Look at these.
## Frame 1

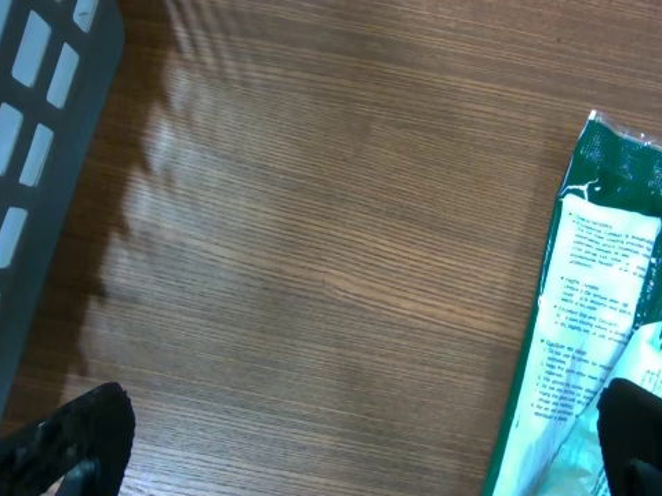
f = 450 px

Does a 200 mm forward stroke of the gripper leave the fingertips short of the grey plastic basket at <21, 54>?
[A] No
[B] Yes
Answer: A
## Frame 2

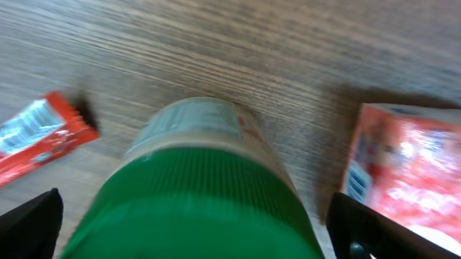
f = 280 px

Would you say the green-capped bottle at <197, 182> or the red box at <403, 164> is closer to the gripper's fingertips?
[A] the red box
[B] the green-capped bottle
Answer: B
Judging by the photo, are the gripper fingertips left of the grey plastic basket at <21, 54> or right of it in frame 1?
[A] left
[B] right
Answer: B
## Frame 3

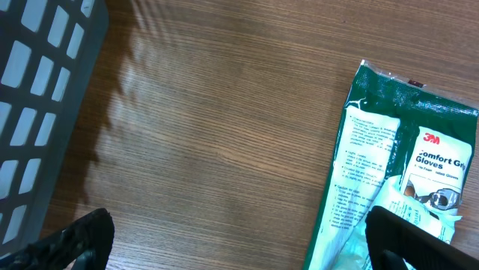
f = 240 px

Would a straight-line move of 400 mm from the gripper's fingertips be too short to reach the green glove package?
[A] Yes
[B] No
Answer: B
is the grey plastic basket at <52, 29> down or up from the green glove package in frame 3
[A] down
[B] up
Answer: B
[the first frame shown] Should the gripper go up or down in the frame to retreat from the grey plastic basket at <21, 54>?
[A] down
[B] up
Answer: A
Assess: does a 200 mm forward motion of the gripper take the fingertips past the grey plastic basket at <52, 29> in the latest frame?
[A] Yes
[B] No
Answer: A
